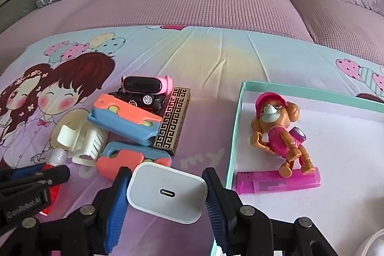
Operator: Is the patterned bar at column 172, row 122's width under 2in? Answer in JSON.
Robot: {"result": true}
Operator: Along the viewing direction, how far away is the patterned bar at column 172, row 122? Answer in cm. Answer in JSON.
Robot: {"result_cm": 20.6}
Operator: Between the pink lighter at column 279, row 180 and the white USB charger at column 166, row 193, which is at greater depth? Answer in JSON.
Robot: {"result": "pink lighter"}
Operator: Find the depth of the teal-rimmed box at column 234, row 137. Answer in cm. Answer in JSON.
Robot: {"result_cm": 16.0}
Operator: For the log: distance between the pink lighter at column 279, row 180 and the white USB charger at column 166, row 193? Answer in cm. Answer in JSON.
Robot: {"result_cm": 10.2}
